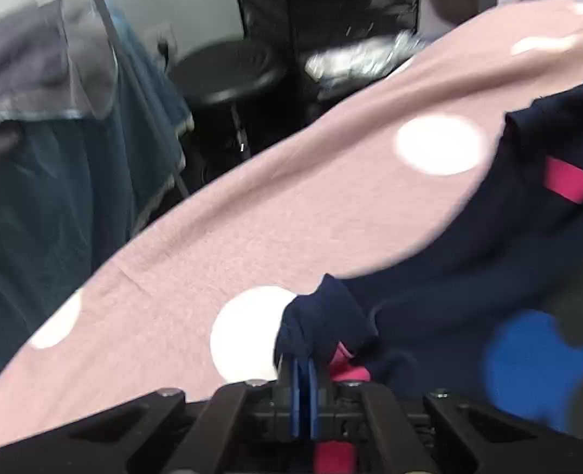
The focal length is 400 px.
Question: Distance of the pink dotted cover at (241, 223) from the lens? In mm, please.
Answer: about 251 mm

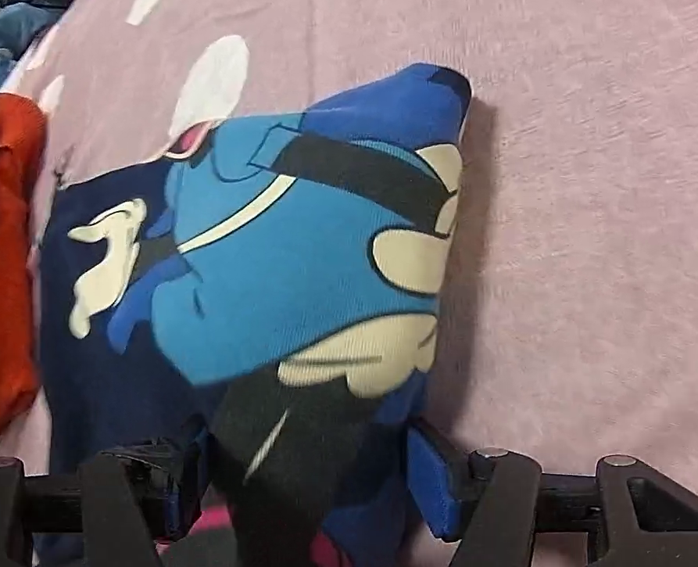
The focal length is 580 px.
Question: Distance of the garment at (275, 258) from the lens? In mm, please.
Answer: about 139 mm

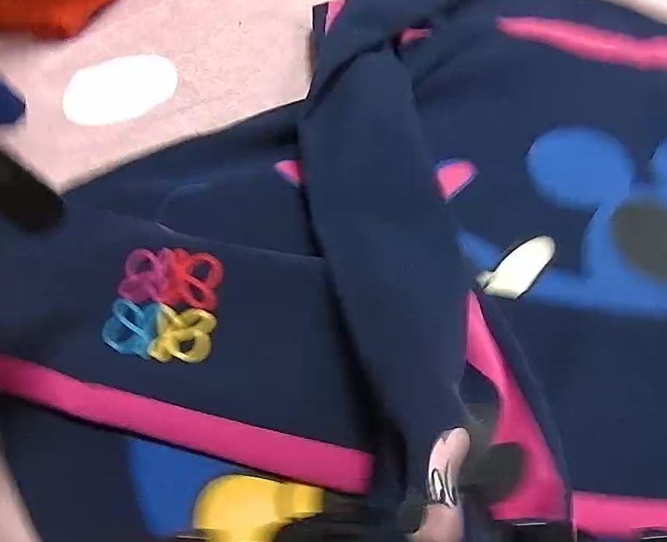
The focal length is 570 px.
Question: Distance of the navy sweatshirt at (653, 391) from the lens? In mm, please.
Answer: about 191 mm

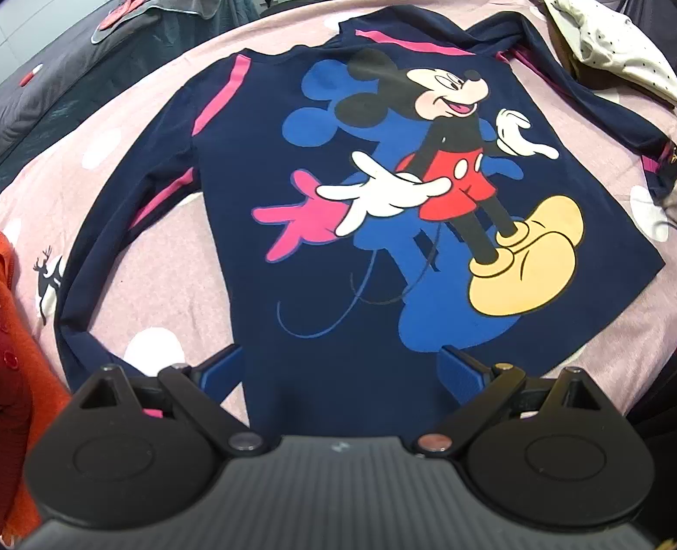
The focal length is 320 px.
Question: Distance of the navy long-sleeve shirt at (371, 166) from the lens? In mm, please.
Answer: about 266 mm

